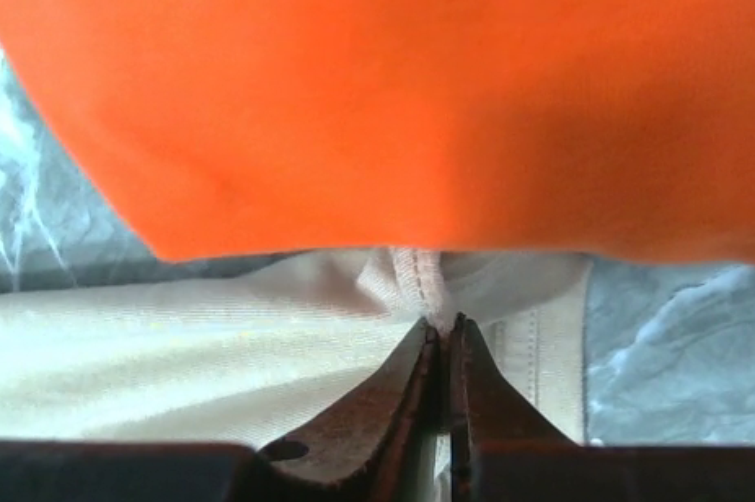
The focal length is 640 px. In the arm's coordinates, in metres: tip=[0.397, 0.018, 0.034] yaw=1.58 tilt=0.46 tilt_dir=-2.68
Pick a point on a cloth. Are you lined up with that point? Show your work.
Cloth: pixel (240, 359)
Going straight down, the gripper lands at: (461, 302)
Offset right in the picture ~ -0.065 m
Offset up in the picture ~ -0.026 m
Picture right, in the arm's axes = (cos(yaw), sin(yaw)) = (cos(1.58), sin(1.58)) = (-0.009, 1.000)
Picture up, in the arm's axes = (-sin(yaw), cos(yaw)) = (-1.000, -0.009)
Move = offset right * picture right + offset up * picture up = -0.065 * (-0.009, 1.000) + (-0.026) * (-1.000, -0.009) = (0.027, -0.065) m
Goal = tip + move = (0.397, 0.018) + (0.027, -0.065) = (0.424, -0.047) m
Length of the move = sqrt(0.027**2 + (-0.065)**2) = 0.070 m
Lined up (within 0.02 m)? 0.070 >= 0.02, so no
